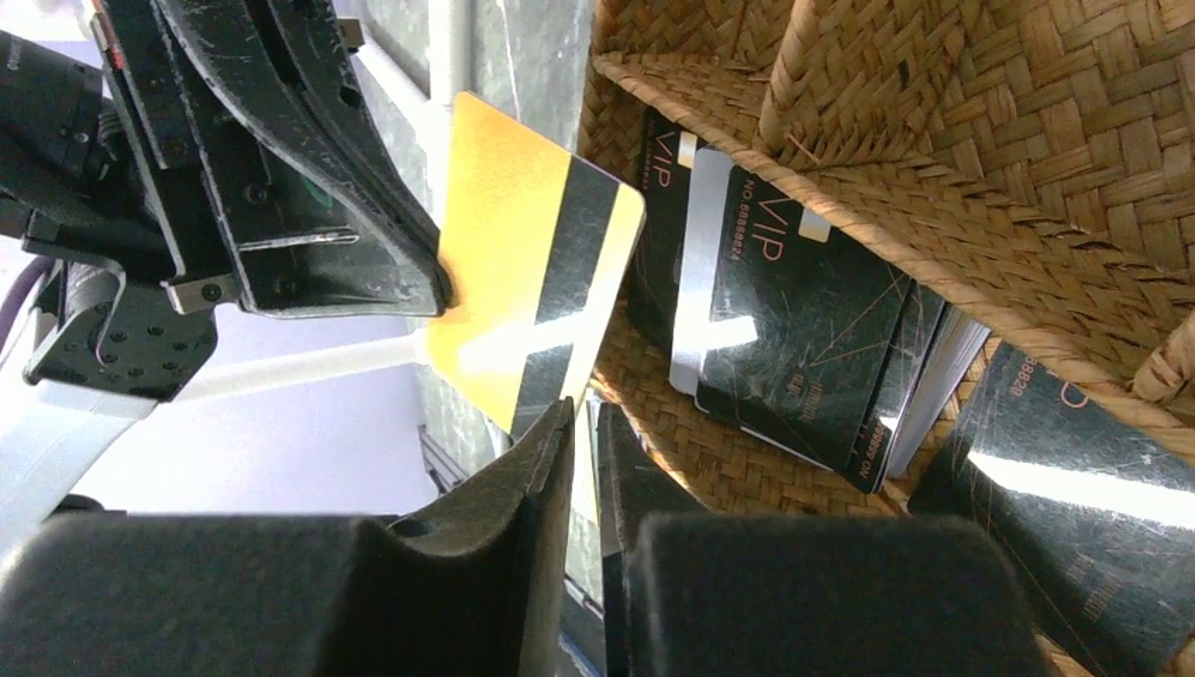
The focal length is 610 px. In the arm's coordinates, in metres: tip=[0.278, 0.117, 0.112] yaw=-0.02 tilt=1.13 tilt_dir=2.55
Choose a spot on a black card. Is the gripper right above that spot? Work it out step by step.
Black card: pixel (802, 282)
Where the gripper would land: (808, 355)
Gap right in the picture ≈ -0.003 m
Gap up in the picture ≈ 0.022 m
Picture right, in the arm's axes = (cos(yaw), sin(yaw)) = (cos(-0.02), sin(-0.02)) = (1.000, -0.020)
Picture up, in the arm's axes = (-sin(yaw), cos(yaw)) = (0.020, 1.000)
Move = gap right × picture right + gap up × picture up = -0.003 × (1.000, -0.020) + 0.022 × (0.020, 1.000) = (-0.003, 0.022) m
Target = tip + move = (0.278, 0.117) + (-0.003, 0.022) = (0.275, 0.139) m
Distance to move = √((-0.003)² + 0.022²) = 0.022 m
Lined up (within 0.02 m)? 0.022 ≥ 0.02, so no
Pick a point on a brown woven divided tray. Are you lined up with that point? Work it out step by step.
Brown woven divided tray: pixel (973, 126)
Where the gripper would land: (808, 355)
Gap right in the picture ≈ 0.023 m
Gap up in the picture ≈ 0.065 m
Picture right, in the arm's axes = (cos(yaw), sin(yaw)) = (cos(-0.02), sin(-0.02)) = (1.000, -0.020)
Picture up, in the arm's axes = (-sin(yaw), cos(yaw)) = (0.020, 1.000)
Move = gap right × picture right + gap up × picture up = 0.023 × (1.000, -0.020) + 0.065 × (0.020, 1.000) = (0.024, 0.065) m
Target = tip + move = (0.278, 0.117) + (0.024, 0.065) = (0.302, 0.182) m
Distance to move = √(0.024² + 0.065²) = 0.069 m
Lined up (within 0.02 m)? 0.069 ≥ 0.02, so no
